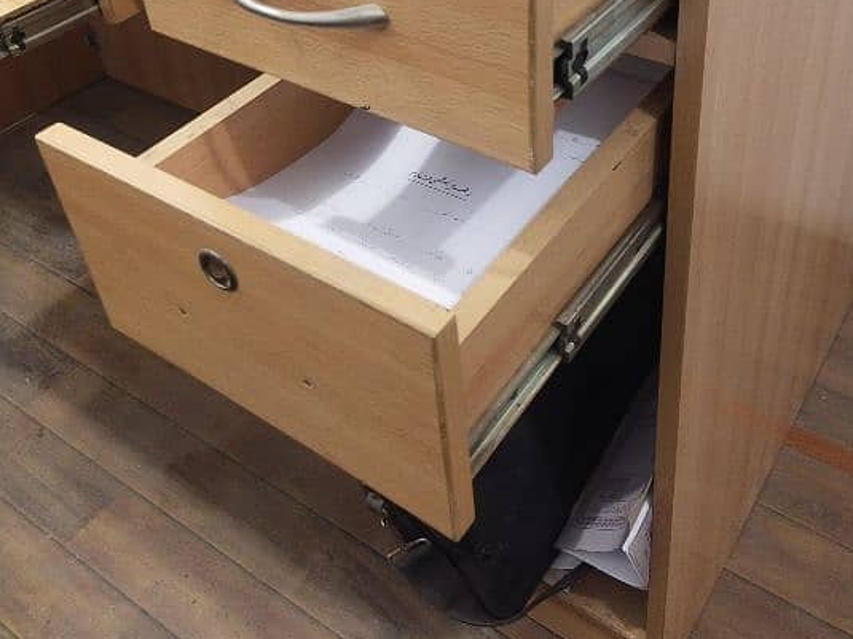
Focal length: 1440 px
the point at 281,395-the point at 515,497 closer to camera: The point at 281,395
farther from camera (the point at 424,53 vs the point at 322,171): The point at 322,171
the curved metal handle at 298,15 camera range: 97.2 cm
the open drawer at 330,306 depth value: 97.7 cm
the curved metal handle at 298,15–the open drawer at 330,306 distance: 19.9 cm
